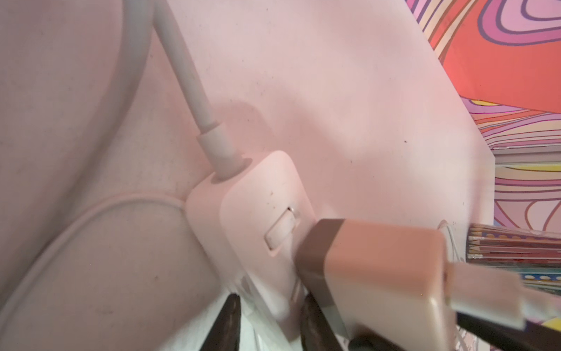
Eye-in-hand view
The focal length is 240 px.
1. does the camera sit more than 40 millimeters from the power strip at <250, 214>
Yes
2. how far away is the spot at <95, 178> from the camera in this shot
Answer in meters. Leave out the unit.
0.072
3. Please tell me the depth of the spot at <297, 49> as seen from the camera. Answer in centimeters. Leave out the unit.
13.5
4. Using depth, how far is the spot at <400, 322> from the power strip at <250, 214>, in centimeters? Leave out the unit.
5.8
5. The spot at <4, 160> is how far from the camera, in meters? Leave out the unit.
0.058
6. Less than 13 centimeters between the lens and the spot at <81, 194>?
Yes
